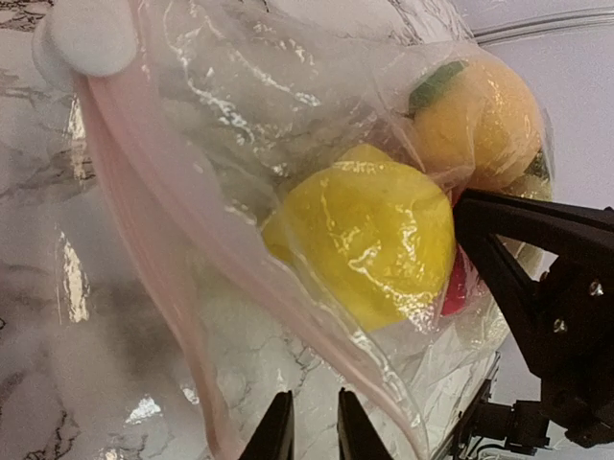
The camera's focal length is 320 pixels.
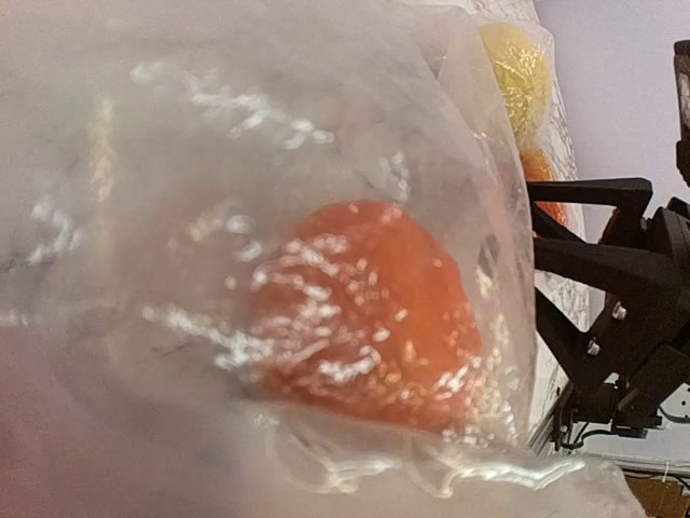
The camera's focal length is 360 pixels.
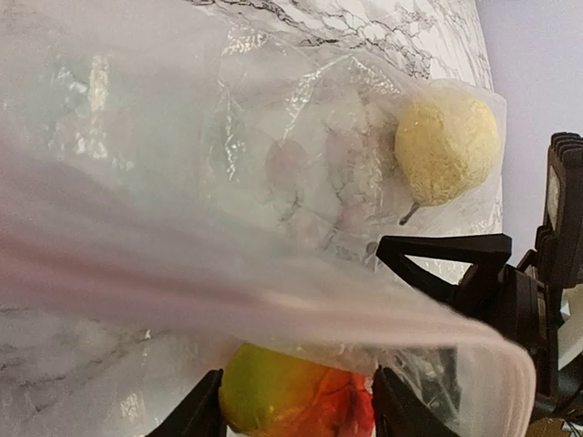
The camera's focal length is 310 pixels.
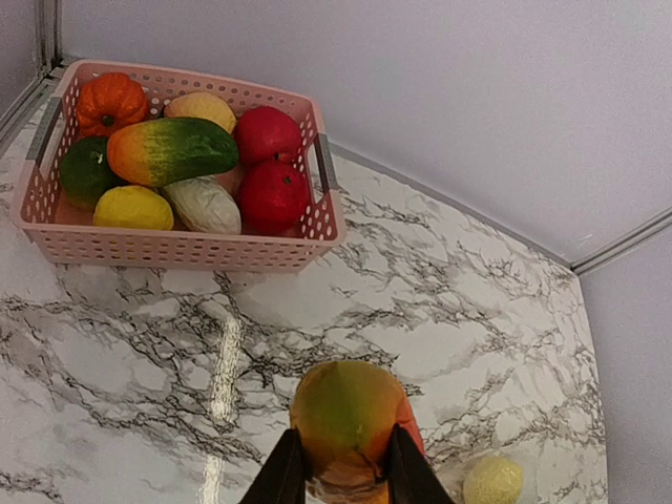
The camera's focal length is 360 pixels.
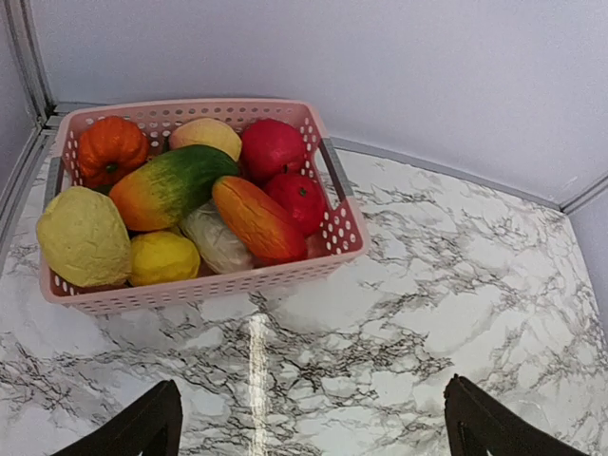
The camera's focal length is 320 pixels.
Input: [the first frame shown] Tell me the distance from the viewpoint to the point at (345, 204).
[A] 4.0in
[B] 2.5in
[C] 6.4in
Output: A
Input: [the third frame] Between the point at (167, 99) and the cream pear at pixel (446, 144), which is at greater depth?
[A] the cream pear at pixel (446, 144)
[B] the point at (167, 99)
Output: A
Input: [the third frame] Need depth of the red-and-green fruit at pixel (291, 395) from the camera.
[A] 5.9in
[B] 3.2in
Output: B
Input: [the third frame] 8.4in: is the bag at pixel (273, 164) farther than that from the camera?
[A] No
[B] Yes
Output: A
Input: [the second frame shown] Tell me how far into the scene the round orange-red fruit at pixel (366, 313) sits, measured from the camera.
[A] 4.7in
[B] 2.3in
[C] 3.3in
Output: A
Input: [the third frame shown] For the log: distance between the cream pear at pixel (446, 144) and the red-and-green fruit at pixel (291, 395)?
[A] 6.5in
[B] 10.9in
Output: A
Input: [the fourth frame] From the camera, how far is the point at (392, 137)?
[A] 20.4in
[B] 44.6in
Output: A
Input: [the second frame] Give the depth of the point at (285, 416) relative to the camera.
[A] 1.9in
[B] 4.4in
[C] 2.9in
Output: B
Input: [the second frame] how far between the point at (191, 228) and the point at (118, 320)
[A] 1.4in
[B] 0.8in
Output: A
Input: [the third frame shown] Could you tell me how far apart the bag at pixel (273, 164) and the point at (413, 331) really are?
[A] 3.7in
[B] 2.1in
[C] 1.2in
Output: A
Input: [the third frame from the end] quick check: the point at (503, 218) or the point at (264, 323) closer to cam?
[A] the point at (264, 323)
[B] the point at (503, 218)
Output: A
